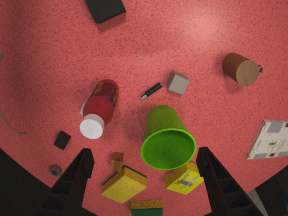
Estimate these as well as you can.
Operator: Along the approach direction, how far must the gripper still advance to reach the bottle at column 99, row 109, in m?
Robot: 0.119
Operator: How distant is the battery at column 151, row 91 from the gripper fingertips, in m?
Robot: 0.219
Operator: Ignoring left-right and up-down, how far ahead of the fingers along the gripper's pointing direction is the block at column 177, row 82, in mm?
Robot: 194
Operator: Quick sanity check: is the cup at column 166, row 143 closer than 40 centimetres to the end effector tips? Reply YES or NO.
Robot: YES.
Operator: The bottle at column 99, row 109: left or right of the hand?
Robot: left
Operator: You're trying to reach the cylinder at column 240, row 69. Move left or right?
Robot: right
